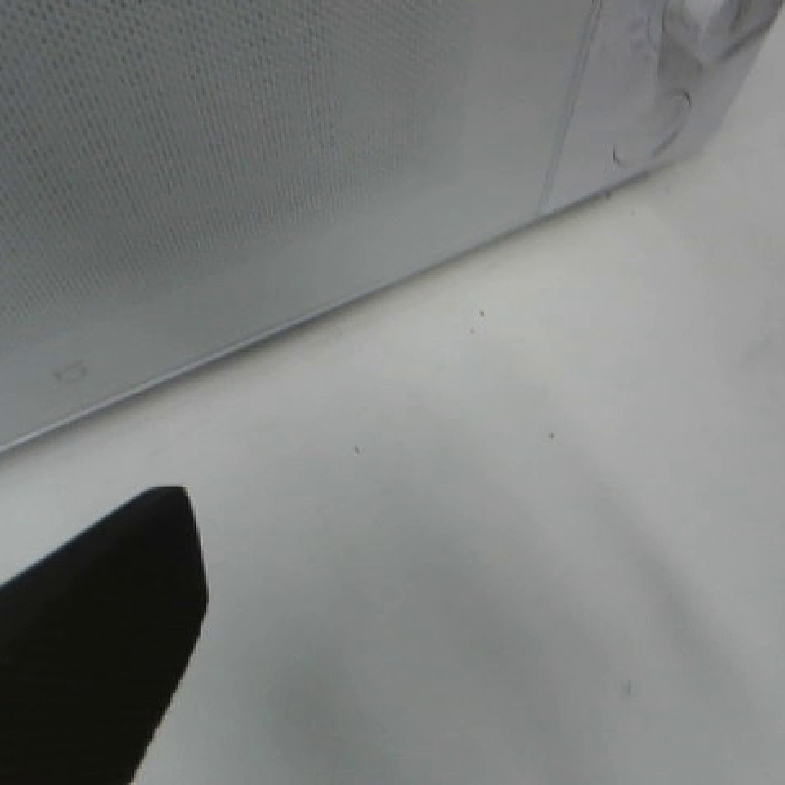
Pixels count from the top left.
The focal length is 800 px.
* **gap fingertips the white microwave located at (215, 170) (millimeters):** 136
